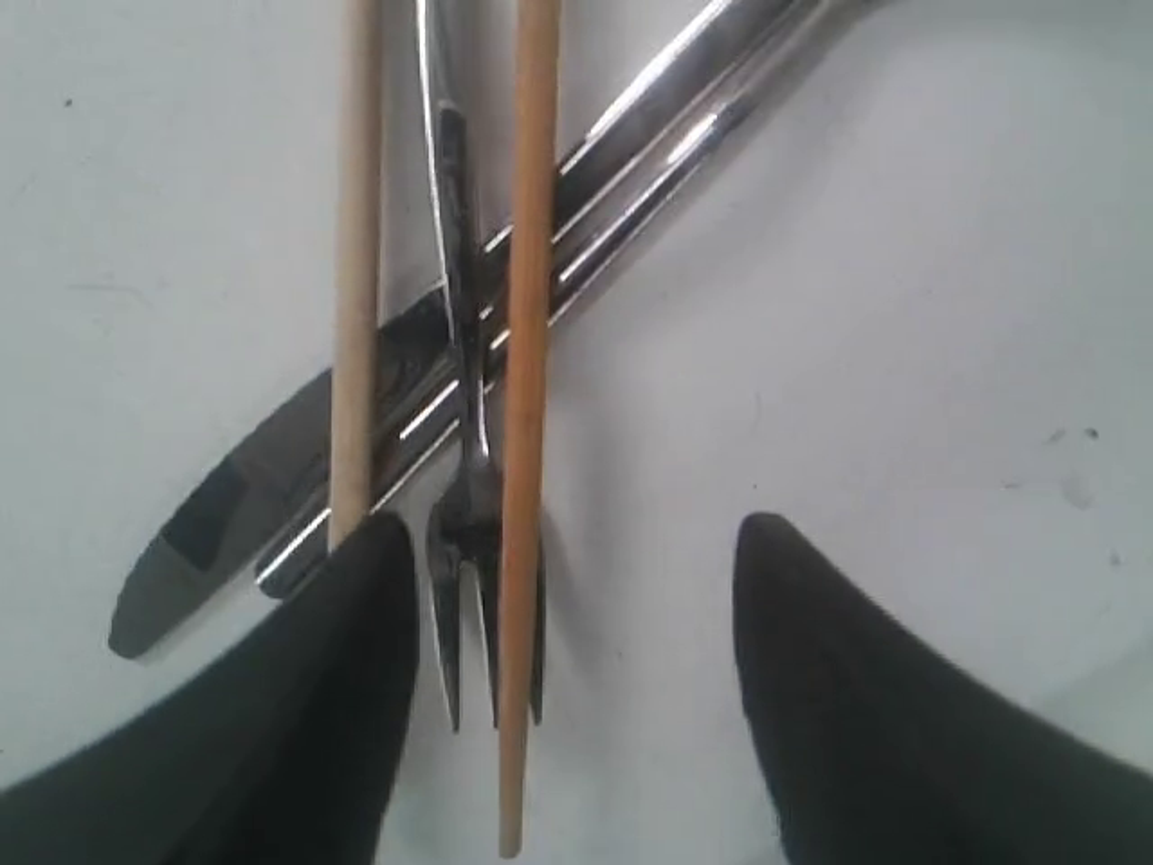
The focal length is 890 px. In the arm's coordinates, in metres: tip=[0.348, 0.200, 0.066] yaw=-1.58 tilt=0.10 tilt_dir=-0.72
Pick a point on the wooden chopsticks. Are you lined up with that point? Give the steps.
Wooden chopsticks: pixel (526, 271)
Going straight down, the gripper lands at: (551, 488)
Gap right in the picture: about -0.005 m
Gap up in the picture: about 0.041 m
Picture right, in the arm's axes = (cos(yaw), sin(yaw)) = (cos(-1.58), sin(-1.58)) = (-0.009, -1.000)
Picture up, in the arm's axes = (-sin(yaw), cos(yaw)) = (1.000, -0.009)
Move = gap right * picture right + gap up * picture up = -0.005 * (-0.009, -1.000) + 0.041 * (1.000, -0.009) = (0.041, 0.005) m
Target = tip + move = (0.348, 0.200) + (0.041, 0.005) = (0.389, 0.205) m
Distance to move = sqrt(0.041^2 + 0.005^2) = 0.041 m
Lined up (within 0.02 m)? 0.041 >= 0.02, so no
